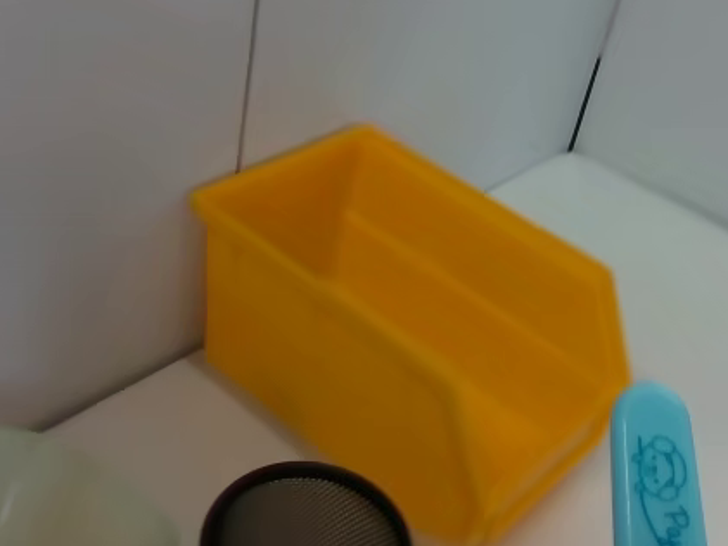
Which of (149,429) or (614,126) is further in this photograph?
(614,126)

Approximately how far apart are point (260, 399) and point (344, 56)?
20.4 cm

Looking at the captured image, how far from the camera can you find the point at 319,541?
0.462m

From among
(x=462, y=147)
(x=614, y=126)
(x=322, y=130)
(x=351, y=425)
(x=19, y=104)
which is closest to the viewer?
(x=19, y=104)

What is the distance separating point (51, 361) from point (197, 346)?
0.355 feet

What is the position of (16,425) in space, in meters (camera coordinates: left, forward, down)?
(0.180, 0.564, 0.079)

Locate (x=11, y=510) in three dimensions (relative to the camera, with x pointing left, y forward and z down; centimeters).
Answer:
(16.0, 49.7, 10.8)

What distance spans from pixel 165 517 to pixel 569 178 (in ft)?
1.686

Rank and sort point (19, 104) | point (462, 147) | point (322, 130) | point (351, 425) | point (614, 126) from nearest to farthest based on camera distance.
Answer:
point (19, 104), point (351, 425), point (322, 130), point (462, 147), point (614, 126)

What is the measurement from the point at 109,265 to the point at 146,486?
0.116 m

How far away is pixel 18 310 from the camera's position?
519mm

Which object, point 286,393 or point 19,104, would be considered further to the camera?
point 286,393

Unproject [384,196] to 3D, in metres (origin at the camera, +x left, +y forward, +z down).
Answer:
(-0.013, 0.644, -0.047)

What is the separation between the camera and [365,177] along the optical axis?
0.649m

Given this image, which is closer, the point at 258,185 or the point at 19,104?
the point at 19,104

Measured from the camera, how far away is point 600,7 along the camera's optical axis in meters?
0.819

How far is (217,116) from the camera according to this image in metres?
0.549

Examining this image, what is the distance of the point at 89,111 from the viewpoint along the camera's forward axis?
0.483 meters

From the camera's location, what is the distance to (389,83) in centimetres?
65.2

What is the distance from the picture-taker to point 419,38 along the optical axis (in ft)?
2.131

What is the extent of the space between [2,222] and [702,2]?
55.3cm

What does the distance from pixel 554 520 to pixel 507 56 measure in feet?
1.100

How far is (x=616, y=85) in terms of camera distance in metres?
0.866
